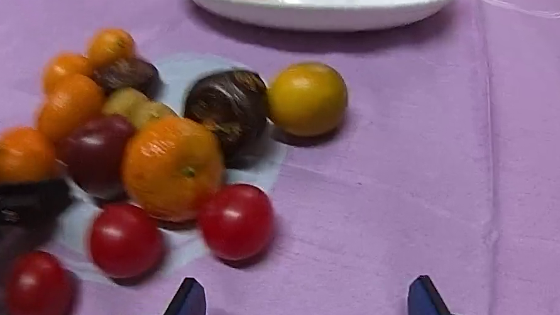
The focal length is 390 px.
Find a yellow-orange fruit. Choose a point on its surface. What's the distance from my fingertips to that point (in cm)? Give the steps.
Where the fingertips would meet: pixel (312, 293), depth ≈ 12.9 cm
Yellow-orange fruit: pixel (307, 99), depth ≈ 17.7 cm
Forward = object depth - fingertip depth = 17.7 - 12.9 = 4.8 cm
Right of the fingertips ≈ -0.2 cm
Down from the fingertips ≈ -7.7 cm
Straight-line distance = sqrt(forward^2 + right^2 + down^2) = sqrt(4.8^2 + (-0.2)^2 + (-7.7)^2) = 9.1 cm
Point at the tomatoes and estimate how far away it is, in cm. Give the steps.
Pixel: (235, 219)
Edge pixels: (207, 245), (271, 202)
Size in pixels = sqrt((271 - 207)^2 + (245 - 202)^2) = 77 px
Real size ≈ 3.0 cm
Distance from the camera = focal length * real size / size in pixels = 390 * 3.0 / 77 = 15.2 cm
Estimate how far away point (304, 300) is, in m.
0.14
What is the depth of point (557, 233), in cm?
15.6
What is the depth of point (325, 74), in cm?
18.0
